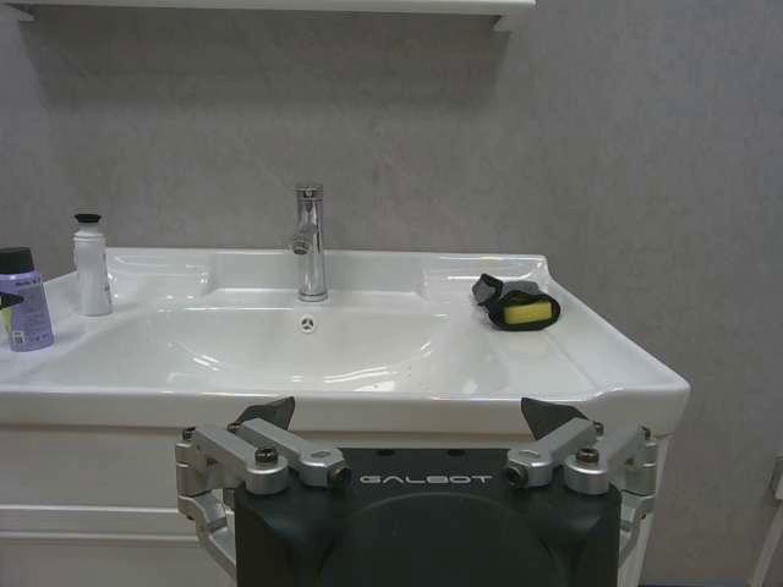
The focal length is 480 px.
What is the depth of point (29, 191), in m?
0.83
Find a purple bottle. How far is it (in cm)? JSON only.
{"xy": [28, 324], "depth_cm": 56.0}
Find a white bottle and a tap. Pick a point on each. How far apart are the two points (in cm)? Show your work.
White bottle: pixel (88, 239), depth: about 67.0 cm
Tap: pixel (308, 237), depth: about 69.2 cm
Gap in the image plane: about 30.8 cm
Depth gap = 69.2 - 67.0 = 2.2 cm
Straight-line distance = sqrt(gap in the image plane^2 + depth gap^2) = sqrt(30.8^2 + 2.2^2) = 30.9 cm
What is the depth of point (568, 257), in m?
0.86
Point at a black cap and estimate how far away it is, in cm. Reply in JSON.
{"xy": [22, 262], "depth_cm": 55.0}
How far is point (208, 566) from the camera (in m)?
0.48
